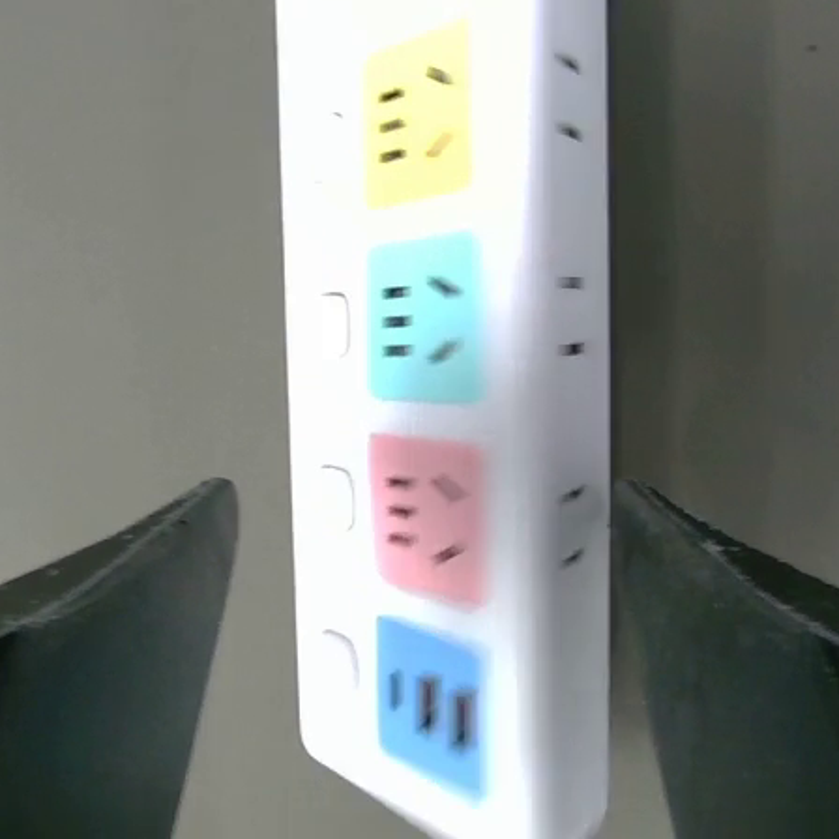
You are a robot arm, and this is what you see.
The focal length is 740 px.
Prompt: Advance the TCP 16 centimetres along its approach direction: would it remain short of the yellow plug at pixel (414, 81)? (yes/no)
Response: no

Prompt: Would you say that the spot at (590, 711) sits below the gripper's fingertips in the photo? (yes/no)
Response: yes

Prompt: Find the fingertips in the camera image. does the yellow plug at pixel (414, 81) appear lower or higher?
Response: higher

